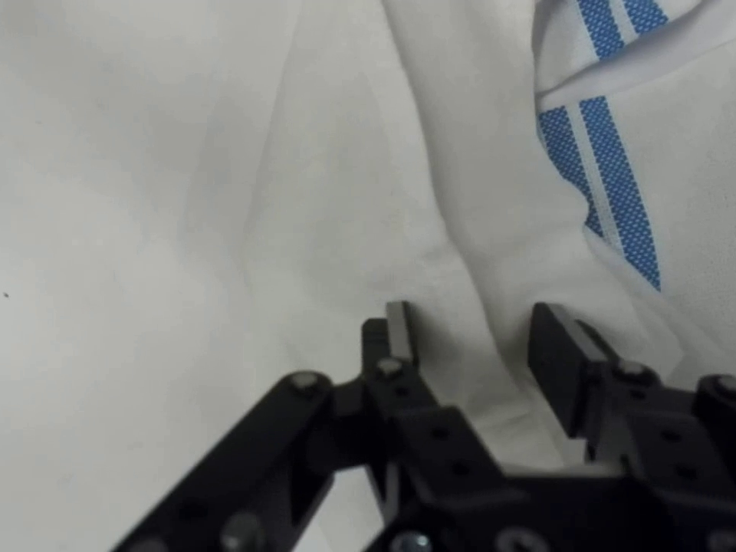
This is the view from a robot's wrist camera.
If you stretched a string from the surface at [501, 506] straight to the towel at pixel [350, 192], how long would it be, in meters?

0.111 meters

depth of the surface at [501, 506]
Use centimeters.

7.8 centimeters

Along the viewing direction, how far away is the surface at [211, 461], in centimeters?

9.6 centimeters

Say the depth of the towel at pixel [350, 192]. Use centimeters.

17.1 centimeters

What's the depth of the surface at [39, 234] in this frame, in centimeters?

27.2 centimeters

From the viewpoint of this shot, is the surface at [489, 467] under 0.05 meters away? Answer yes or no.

No

